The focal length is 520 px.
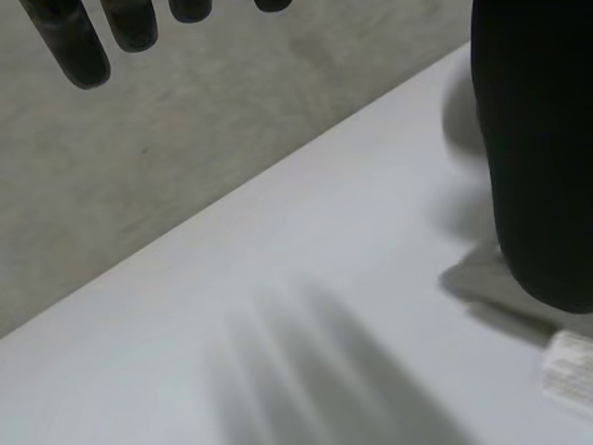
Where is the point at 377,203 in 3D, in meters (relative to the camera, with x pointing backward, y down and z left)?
(-0.499, -0.019, -0.078)

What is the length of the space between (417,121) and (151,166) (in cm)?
31.8

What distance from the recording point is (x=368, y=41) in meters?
0.665

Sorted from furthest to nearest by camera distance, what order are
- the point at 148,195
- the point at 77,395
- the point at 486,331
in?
the point at 148,195, the point at 77,395, the point at 486,331

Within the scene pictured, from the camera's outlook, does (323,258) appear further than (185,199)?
No

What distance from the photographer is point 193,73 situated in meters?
0.608

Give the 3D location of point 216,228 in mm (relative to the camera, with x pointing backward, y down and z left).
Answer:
(-597, 7, 92)

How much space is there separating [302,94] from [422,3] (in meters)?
0.205

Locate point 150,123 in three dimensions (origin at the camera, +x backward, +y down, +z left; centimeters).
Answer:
(-60.8, -11.7, 17.3)

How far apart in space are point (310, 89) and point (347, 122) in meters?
0.064

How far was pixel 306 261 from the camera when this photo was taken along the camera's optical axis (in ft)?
1.556

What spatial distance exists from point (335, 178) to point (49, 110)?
12.91 inches

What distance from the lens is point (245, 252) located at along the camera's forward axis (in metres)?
0.531

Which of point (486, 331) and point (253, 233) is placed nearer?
point (486, 331)

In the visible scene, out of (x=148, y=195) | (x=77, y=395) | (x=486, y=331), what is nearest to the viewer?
(x=486, y=331)

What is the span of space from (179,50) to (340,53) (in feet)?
0.669

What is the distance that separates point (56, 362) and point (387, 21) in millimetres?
557

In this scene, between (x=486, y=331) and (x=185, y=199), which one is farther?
(x=185, y=199)

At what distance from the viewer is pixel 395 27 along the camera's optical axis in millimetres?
671

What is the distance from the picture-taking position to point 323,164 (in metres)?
0.606

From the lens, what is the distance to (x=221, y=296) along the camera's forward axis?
489mm

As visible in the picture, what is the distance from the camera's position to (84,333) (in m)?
0.543

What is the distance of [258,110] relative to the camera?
644 millimetres
